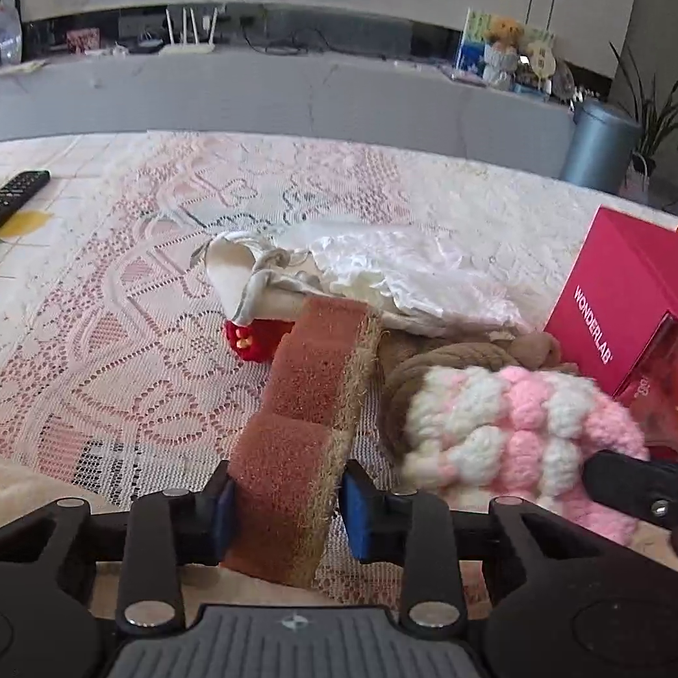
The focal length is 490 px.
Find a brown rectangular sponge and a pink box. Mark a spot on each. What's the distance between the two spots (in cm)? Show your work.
Brown rectangular sponge: pixel (305, 397), depth ≈ 16.1 cm
Pink box: pixel (662, 307), depth ≈ 19.1 cm
Difference across the image ≈ 18.5 cm
Depth difference = 19.1 - 16.1 = 3.0 cm
Straight-line distance = sqrt(difference across the image^2 + depth difference^2) = sqrt(18.5^2 + 3.0^2) = 18.7 cm
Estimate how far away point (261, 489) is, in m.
0.130
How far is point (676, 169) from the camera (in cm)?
172.6
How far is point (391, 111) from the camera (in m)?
1.547
